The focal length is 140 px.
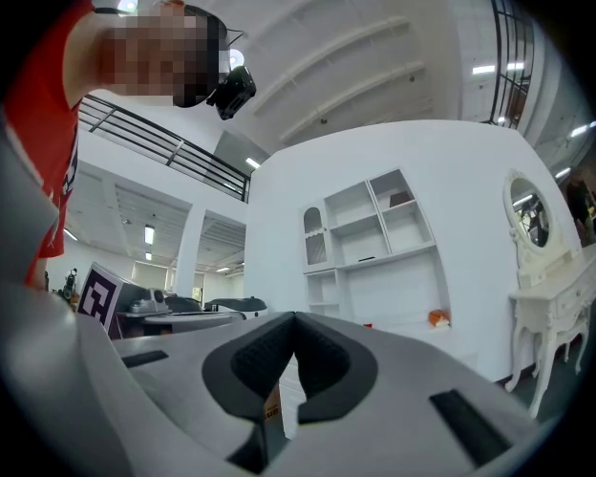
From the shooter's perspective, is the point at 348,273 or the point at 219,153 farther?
the point at 219,153

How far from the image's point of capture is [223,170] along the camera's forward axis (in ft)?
8.589

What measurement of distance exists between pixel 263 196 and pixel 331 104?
3.143 metres

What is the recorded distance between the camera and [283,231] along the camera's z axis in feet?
5.893

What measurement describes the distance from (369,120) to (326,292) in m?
4.484

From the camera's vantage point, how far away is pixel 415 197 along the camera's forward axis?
2.602 feet

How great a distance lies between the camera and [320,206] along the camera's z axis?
1.244 m

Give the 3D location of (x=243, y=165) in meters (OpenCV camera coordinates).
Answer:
(-1.370, -1.808, 3.239)

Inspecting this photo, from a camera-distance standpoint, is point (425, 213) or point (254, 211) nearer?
point (425, 213)

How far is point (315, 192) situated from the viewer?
5.393 feet

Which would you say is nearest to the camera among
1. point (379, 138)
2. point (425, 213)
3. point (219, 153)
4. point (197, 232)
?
point (425, 213)

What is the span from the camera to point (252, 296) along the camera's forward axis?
140.2cm

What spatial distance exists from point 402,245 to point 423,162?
2.688 feet

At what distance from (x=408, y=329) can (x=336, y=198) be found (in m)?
1.201

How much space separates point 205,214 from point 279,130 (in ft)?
10.638

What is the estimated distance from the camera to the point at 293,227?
1708mm

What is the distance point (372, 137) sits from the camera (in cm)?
136.2

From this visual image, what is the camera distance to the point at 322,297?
4.094ft

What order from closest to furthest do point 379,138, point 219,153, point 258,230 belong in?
1. point 379,138
2. point 258,230
3. point 219,153

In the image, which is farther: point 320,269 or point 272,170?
point 272,170

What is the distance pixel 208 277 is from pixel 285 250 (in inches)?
227.44

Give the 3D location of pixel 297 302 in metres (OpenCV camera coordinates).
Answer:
(-0.005, 0.655, 1.402)

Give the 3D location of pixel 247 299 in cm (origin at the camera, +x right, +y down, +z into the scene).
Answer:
(-50.0, 61.1, 133.7)
